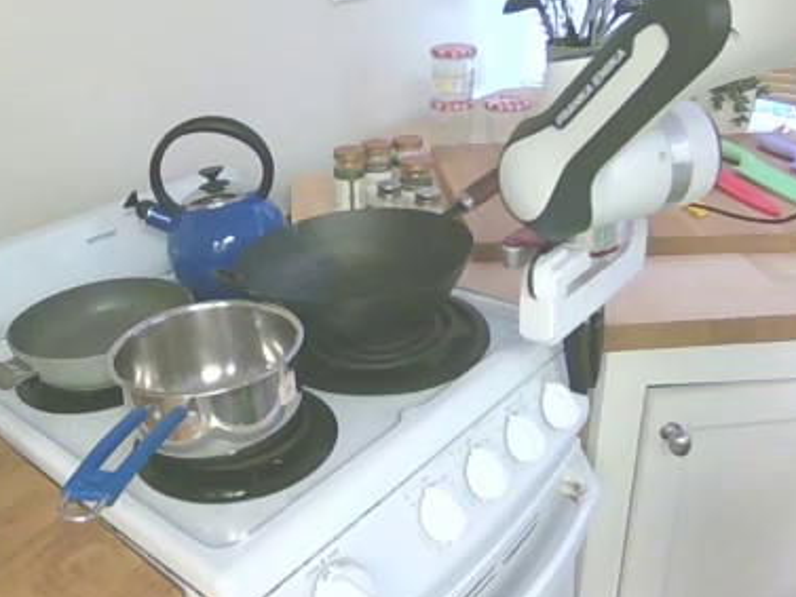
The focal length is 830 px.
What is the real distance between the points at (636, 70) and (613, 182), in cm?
11.3
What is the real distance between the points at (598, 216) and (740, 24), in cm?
19.2
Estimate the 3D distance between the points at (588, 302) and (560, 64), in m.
0.230
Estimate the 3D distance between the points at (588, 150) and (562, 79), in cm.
15.9
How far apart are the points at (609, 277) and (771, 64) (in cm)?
34.6
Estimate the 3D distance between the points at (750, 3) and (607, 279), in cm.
38.2
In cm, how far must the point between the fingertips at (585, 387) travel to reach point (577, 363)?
3.7
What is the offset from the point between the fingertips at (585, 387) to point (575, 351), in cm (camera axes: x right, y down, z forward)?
-2.0, -4.1, -2.6
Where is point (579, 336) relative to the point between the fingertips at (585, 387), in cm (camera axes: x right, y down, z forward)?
-2.1, -5.8, -4.0
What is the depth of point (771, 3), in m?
0.476
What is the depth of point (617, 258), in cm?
82.9
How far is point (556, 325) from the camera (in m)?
0.758
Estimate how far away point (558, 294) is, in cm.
75.0
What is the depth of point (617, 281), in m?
0.835
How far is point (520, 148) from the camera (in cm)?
65.4
